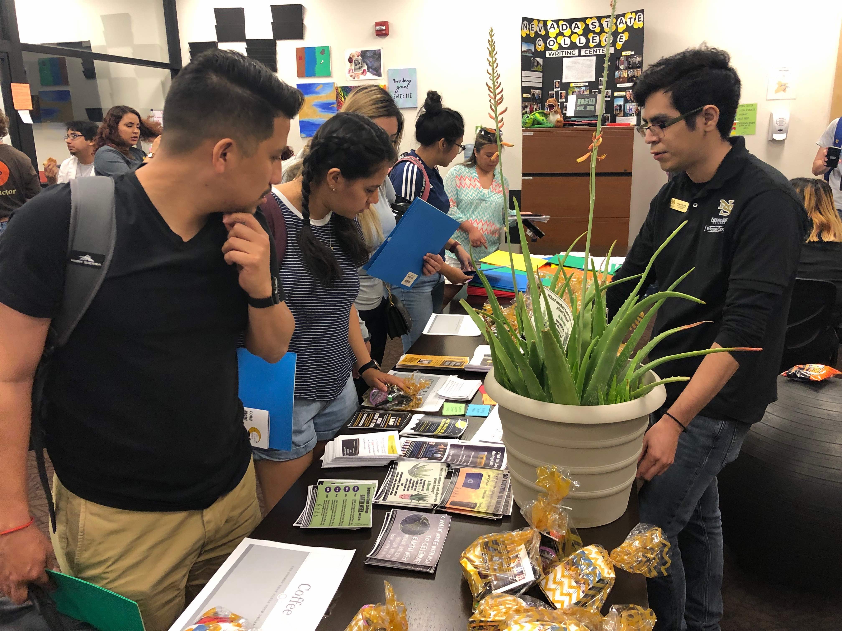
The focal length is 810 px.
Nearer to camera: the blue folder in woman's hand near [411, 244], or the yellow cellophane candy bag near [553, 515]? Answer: yellow cellophane candy bag
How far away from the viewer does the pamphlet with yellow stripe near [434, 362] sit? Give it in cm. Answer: 242
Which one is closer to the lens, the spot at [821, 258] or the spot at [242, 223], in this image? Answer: spot at [242, 223]
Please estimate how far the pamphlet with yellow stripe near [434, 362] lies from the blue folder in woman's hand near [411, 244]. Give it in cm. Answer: 39
